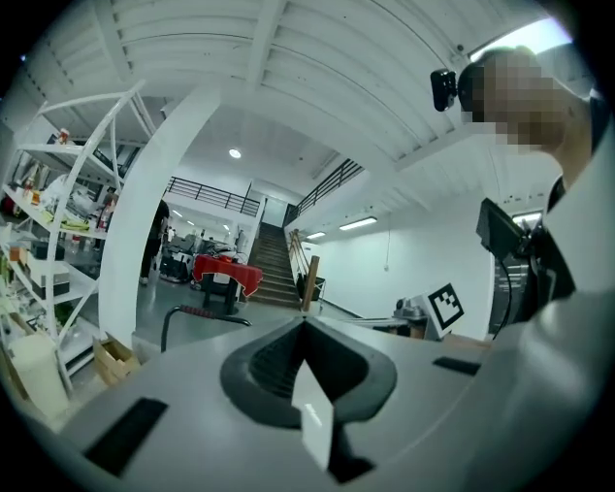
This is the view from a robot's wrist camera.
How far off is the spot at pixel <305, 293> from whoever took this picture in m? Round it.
3.2 meters
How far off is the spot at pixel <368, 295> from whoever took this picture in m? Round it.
3.2 meters
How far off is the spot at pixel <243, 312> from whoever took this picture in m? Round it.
2.1 meters
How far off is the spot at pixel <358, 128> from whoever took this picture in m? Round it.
1.4 meters
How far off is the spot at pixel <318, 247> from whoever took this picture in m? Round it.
5.9 meters
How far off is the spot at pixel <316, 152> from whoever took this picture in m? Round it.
5.2 meters
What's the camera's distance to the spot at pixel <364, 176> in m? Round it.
2.3 meters
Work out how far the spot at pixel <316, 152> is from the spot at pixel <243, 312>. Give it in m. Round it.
5.9 meters
